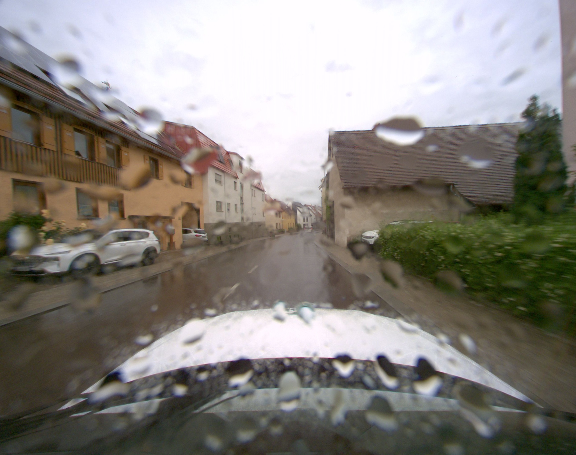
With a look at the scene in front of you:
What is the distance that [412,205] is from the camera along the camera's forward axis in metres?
14.4

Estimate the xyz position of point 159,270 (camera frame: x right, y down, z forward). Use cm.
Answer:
(-531, 176, 866)

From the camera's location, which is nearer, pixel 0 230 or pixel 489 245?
pixel 489 245

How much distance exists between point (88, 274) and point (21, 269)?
1.45 metres

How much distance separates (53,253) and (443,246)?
34.7 ft

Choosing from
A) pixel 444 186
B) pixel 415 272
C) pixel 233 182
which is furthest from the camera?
pixel 233 182

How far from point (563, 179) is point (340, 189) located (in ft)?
38.6

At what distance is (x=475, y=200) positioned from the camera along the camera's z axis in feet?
39.9

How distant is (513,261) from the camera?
3.30 metres

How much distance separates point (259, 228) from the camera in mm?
37539

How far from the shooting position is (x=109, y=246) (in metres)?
7.96

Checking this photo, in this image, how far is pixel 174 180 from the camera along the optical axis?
16552 mm

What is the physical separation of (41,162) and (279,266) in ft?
33.3

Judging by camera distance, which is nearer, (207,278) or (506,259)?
(506,259)

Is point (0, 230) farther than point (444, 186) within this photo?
No

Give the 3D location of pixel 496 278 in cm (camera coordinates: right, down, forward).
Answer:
(332, 84, 350)

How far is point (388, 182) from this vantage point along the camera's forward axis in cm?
1406

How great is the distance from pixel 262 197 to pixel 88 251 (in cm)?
3327

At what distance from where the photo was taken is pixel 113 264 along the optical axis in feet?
26.3

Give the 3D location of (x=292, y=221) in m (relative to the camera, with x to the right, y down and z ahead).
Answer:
(0.10, -1.57, 68.27)

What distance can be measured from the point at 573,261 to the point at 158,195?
17733 mm

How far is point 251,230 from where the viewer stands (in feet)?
109

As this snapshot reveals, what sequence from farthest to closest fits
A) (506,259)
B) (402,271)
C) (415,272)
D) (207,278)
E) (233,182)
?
(233,182) → (207,278) → (402,271) → (415,272) → (506,259)
